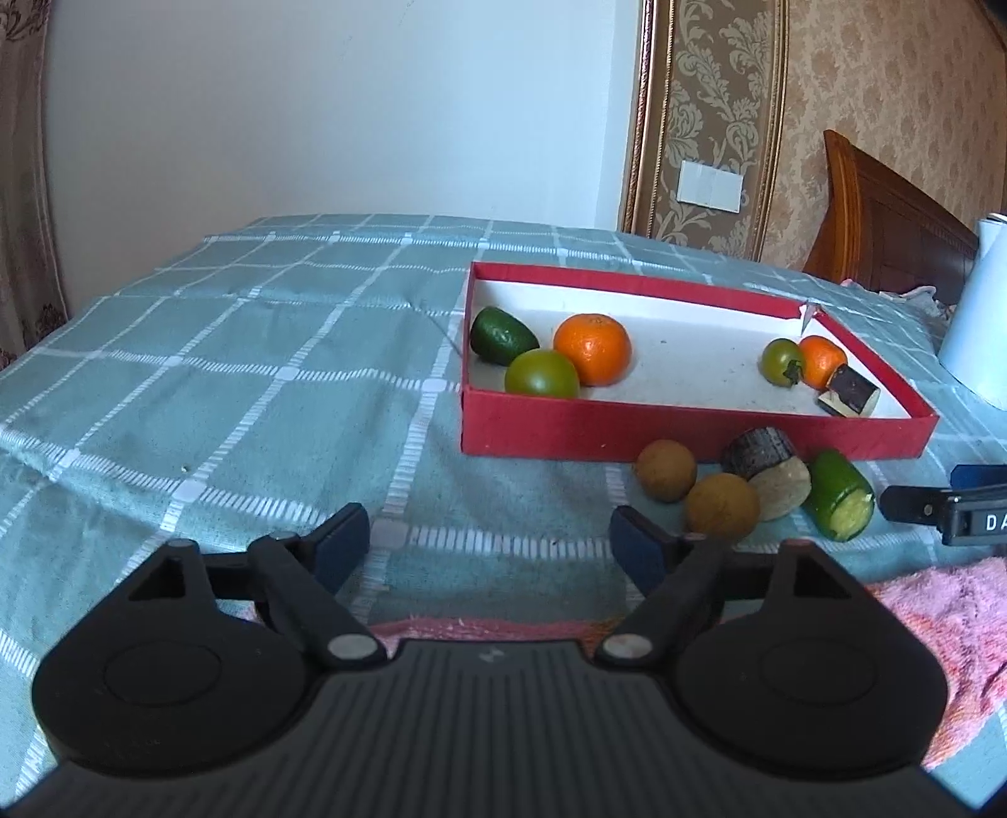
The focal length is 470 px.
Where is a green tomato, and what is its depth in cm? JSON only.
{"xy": [547, 373], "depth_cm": 21.5}
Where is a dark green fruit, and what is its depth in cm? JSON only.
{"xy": [498, 336], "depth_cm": 26.1}
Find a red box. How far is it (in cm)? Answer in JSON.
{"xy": [722, 328], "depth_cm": 36.2}
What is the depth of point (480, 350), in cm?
26.8
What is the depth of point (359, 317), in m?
0.327
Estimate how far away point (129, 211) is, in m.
0.696
